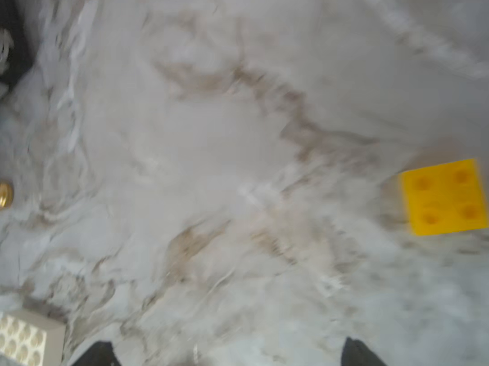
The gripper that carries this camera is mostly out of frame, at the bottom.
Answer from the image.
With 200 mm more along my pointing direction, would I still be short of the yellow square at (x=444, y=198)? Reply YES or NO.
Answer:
NO.
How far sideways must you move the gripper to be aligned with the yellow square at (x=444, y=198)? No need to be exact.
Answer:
Something like 0.10 m right.
